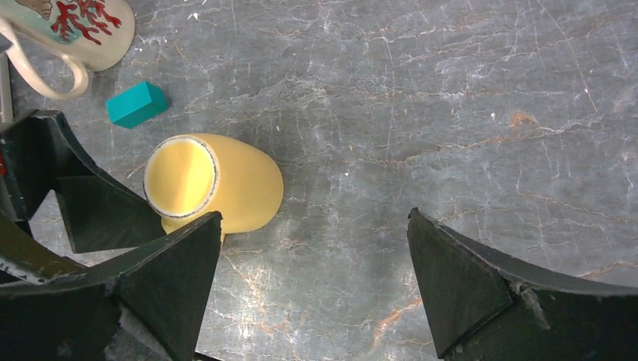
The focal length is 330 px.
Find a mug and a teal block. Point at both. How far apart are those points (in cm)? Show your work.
Mug: pixel (209, 174), depth ≈ 20.8 cm
Teal block: pixel (138, 104), depth ≈ 31.7 cm
Gap across the image ≈ 12.8 cm
Depth gap = 31.7 − 20.8 = 10.9 cm
Straight-line distance = √(gap across the image² + depth gap²) = √(12.8² + 10.9²) = 16.8 cm
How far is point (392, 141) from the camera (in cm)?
28.9
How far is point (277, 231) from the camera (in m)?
0.30
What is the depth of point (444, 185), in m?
0.28
